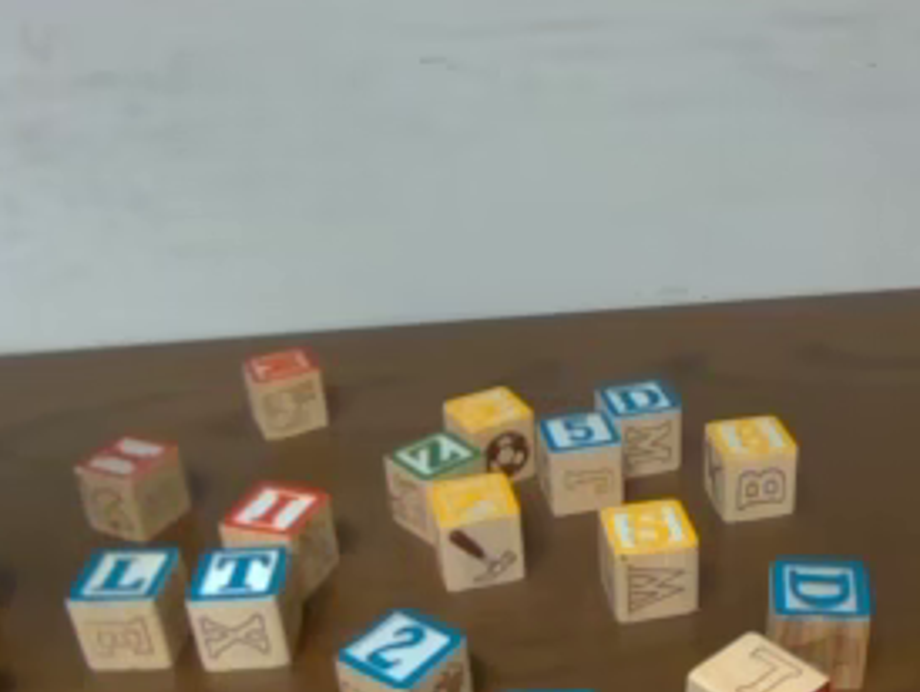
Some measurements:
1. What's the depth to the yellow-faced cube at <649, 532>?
About 0.381 m.
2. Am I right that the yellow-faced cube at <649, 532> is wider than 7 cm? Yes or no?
No.
